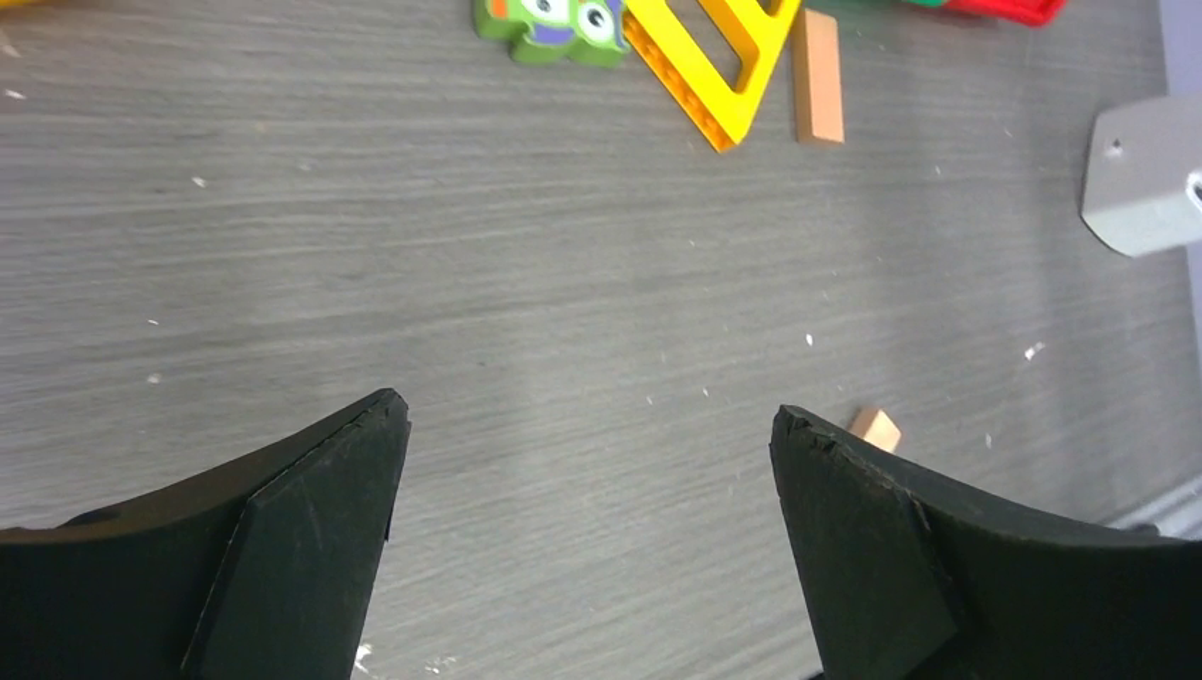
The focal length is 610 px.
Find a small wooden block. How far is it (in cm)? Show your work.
Position in the image: (878, 424)
Opposite edges: (856, 417), (900, 438)
Apparent span = √((900 - 856)² + (438 - 417)²) = 49 px
Actual span ≈ 2.9 cm
Distance = focal length · actual span / apparent span = 610 · 2.9 / 49 = 36.1 cm
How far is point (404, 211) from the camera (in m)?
0.26
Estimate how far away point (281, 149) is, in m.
0.23
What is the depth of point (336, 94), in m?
0.25
